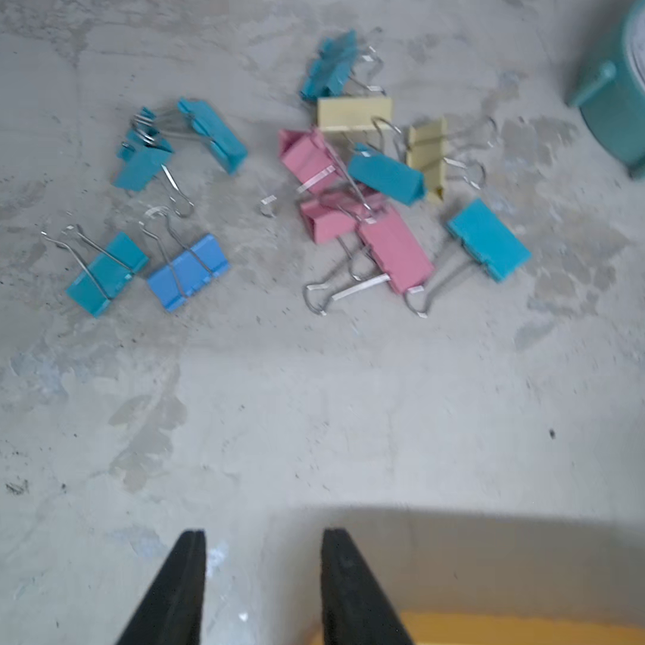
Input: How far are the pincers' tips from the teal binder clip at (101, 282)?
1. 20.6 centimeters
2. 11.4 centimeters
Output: 1
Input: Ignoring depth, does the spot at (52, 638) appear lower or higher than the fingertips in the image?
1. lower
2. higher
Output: 1
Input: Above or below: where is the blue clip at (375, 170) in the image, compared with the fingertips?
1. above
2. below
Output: 1
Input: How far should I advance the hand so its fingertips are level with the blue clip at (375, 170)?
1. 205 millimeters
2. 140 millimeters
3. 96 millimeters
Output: 1
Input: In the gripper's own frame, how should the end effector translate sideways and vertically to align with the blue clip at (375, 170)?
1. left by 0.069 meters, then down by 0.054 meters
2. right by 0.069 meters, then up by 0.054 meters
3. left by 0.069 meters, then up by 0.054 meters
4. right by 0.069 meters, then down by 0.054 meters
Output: 2
